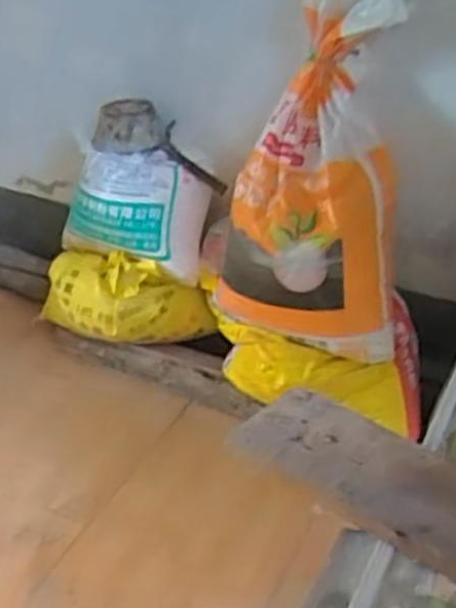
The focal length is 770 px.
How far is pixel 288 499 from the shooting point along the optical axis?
1.55 m

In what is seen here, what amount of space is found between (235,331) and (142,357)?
299 mm

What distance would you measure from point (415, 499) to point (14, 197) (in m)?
1.93

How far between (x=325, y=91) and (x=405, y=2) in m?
0.29

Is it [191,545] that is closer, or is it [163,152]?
[191,545]

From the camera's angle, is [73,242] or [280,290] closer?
[280,290]

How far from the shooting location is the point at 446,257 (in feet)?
6.11

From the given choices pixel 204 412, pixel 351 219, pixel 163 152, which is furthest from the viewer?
pixel 204 412

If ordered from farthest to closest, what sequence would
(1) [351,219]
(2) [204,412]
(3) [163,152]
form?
(2) [204,412]
(3) [163,152]
(1) [351,219]

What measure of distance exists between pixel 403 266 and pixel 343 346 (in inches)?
13.62

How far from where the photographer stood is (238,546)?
1.59 meters

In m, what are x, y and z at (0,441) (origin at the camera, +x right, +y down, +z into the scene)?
(-0.562, 0.338, 1.872)

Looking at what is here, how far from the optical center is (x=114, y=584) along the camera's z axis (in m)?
1.65

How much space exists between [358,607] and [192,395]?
4.926 feet

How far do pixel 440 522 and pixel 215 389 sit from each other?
1.41 m

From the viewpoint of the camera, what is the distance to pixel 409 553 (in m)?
0.53

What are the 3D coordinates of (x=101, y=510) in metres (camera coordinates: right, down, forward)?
(-0.271, 0.441, 1.615)

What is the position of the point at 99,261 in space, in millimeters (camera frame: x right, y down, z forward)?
(-320, -105, 1918)

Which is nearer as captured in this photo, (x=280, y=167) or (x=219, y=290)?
(x=280, y=167)

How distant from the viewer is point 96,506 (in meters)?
1.62

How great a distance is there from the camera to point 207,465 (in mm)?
1638

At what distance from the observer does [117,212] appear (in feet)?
5.82

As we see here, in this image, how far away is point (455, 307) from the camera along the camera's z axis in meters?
1.91
